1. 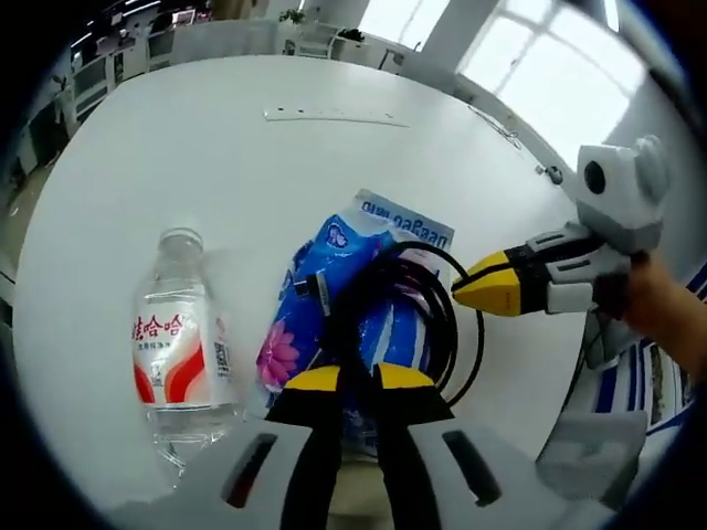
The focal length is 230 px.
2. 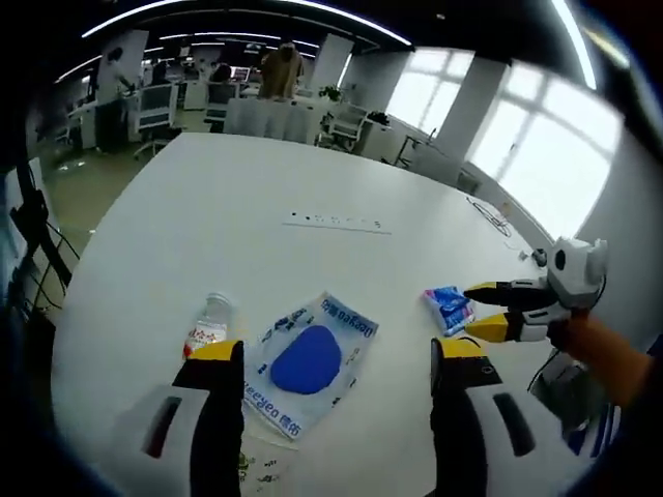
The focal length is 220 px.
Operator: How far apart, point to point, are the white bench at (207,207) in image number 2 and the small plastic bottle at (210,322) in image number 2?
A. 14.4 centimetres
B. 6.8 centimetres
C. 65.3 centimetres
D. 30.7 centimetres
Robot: D
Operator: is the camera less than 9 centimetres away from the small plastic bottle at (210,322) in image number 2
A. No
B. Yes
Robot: A
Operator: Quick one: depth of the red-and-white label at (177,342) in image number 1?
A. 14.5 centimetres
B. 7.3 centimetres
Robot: B
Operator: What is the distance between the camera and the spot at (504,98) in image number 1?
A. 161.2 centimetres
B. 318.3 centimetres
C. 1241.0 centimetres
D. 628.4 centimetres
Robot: A
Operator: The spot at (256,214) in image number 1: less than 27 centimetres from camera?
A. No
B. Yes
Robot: B
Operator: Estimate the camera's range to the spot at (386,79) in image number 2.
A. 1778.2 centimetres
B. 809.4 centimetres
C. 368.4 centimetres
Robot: C
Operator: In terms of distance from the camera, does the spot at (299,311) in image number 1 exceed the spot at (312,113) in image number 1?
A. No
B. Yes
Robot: A
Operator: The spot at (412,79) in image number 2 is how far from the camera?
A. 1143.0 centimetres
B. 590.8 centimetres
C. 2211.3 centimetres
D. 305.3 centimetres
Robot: D
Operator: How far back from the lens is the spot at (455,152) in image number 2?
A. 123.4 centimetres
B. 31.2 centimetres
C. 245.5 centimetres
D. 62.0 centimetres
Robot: C
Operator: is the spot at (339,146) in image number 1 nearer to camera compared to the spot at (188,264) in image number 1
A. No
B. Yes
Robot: A
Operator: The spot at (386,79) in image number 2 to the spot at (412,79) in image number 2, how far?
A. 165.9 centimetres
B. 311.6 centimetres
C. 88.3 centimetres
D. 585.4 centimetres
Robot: C
